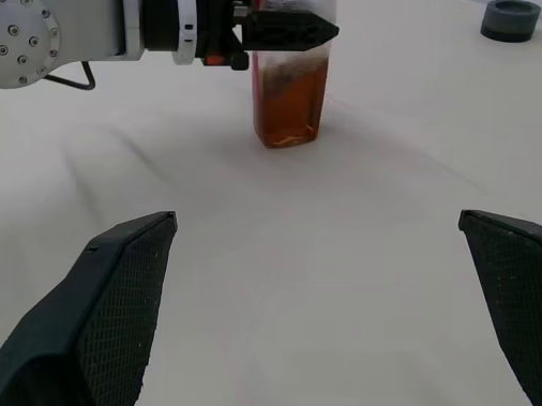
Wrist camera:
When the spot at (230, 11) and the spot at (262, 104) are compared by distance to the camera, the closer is the spot at (230, 11).
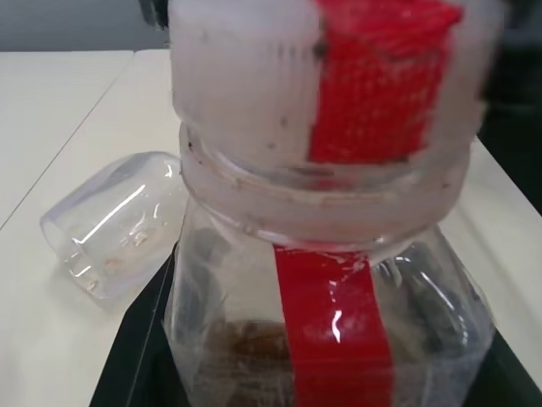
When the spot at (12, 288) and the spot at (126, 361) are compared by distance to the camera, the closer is the spot at (126, 361).
